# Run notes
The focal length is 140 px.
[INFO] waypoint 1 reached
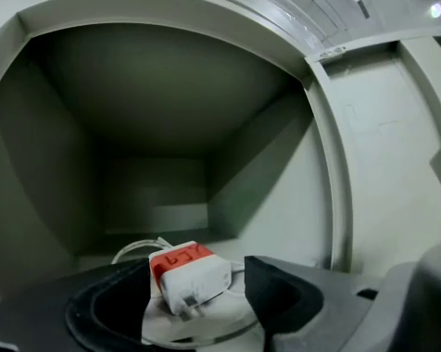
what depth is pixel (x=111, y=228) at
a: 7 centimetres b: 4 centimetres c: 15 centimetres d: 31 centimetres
d

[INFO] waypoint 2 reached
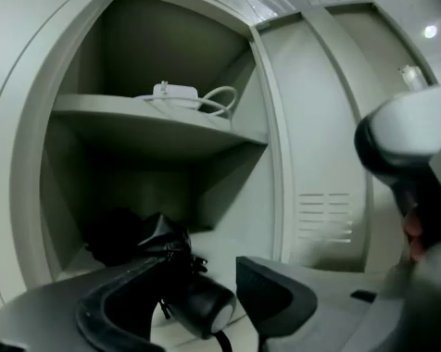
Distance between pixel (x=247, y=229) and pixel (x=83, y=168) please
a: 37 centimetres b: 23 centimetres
a

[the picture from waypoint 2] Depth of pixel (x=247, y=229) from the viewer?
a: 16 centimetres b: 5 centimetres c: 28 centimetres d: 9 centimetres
c

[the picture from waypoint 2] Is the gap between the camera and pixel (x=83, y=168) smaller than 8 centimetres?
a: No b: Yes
a

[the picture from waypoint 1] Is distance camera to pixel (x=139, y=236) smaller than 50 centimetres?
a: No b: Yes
b

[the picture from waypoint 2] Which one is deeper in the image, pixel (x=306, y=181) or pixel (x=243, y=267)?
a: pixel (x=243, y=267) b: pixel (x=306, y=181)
b

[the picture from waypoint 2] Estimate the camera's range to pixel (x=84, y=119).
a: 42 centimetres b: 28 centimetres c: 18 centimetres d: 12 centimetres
d

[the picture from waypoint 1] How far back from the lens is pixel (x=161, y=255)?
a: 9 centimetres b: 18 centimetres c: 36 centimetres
a

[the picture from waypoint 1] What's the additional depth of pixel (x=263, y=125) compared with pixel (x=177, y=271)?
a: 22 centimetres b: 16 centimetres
b

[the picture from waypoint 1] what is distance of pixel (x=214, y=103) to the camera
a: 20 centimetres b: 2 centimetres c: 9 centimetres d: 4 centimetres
a

